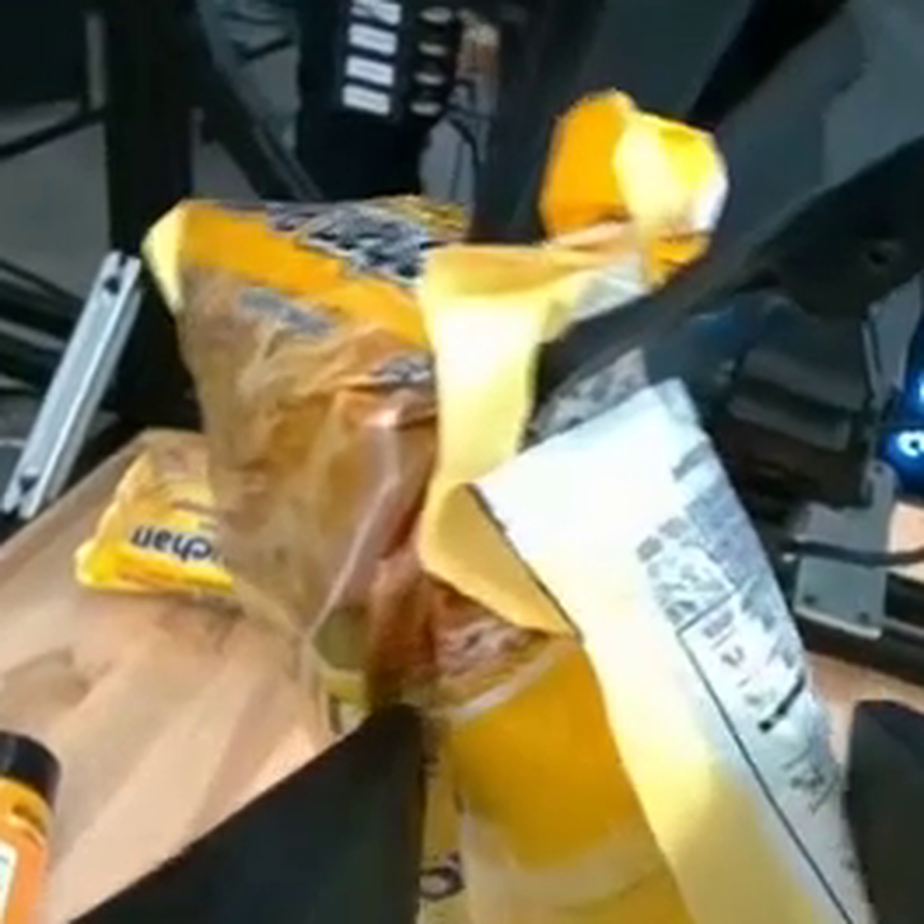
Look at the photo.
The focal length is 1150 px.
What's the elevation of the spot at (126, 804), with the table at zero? about 0.000m
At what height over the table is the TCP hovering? about 0.318m
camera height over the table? about 0.399m
